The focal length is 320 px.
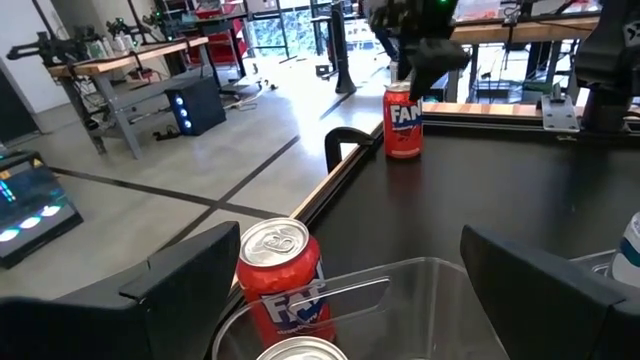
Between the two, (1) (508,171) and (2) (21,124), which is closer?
(1) (508,171)

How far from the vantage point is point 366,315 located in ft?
1.050

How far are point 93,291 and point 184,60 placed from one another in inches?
152.90

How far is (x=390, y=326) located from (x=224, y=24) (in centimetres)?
415.4

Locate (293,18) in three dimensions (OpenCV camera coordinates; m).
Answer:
(-0.396, -2.191, 4.288)

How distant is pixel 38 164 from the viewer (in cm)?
188.6

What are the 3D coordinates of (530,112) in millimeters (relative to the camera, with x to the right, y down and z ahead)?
(420, -144, 652)

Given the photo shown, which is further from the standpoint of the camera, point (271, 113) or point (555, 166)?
point (271, 113)

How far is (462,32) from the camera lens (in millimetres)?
1641

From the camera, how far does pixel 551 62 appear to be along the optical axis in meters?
2.192

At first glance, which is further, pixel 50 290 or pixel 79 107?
pixel 79 107

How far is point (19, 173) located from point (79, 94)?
4.387ft

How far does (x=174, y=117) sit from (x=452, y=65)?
343.1 centimetres

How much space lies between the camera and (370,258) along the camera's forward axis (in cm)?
38.6

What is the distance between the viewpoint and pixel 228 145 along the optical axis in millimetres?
2815

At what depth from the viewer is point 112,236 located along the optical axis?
1.885m

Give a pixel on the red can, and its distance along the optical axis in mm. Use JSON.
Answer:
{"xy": [285, 280], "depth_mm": 225}

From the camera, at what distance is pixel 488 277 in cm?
9.2
